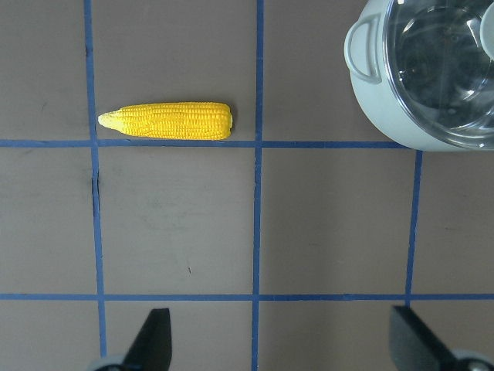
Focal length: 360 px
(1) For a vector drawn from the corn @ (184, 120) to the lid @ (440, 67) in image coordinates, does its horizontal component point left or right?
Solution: right
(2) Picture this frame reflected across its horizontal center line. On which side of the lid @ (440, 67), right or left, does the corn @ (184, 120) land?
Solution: left
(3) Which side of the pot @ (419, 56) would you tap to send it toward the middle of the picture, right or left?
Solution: right
